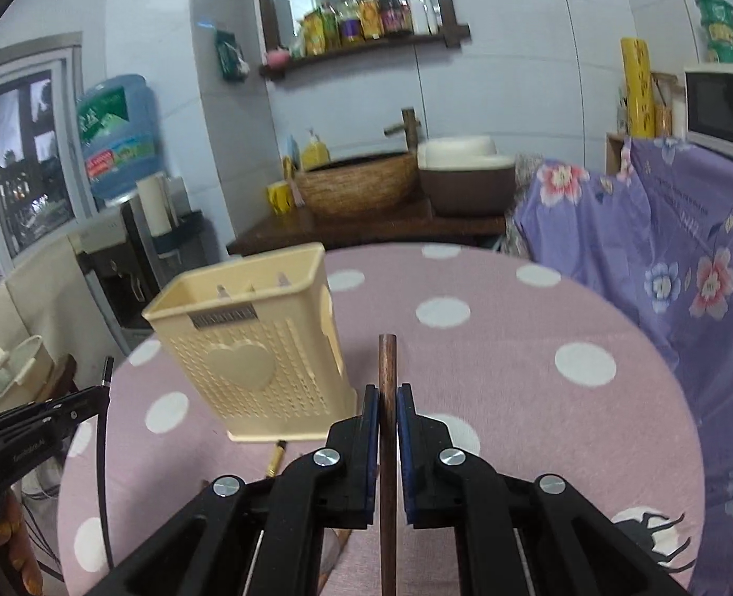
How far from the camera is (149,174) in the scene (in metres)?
0.818

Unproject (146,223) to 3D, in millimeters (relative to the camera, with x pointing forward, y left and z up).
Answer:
(769, 644, 222)

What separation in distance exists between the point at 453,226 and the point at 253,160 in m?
0.765

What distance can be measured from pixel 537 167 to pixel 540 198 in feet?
0.352

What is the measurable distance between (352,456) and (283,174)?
1325 millimetres

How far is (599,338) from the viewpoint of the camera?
30.4 centimetres

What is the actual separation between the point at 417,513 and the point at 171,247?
0.958 meters

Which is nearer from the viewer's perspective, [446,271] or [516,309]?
[516,309]

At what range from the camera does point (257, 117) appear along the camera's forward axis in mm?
1043

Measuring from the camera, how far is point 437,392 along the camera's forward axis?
299mm

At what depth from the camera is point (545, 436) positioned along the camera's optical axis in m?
0.226

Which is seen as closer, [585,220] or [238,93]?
[585,220]

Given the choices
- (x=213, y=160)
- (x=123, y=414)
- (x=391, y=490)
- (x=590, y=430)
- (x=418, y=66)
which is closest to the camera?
(x=391, y=490)

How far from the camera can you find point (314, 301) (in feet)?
0.681

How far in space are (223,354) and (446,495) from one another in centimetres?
20.1

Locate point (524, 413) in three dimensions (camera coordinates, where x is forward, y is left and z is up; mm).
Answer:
(253, -141, -103)

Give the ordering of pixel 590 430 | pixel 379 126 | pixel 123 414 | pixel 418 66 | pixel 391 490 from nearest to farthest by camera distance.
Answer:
1. pixel 391 490
2. pixel 590 430
3. pixel 123 414
4. pixel 418 66
5. pixel 379 126

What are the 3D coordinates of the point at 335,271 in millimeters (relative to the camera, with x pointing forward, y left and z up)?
(585, 56, 47)

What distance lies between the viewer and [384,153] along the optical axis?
3.358 ft

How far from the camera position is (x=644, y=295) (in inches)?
22.90

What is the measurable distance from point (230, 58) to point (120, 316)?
0.962m

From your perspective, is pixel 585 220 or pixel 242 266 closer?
pixel 242 266

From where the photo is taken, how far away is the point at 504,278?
46.1cm
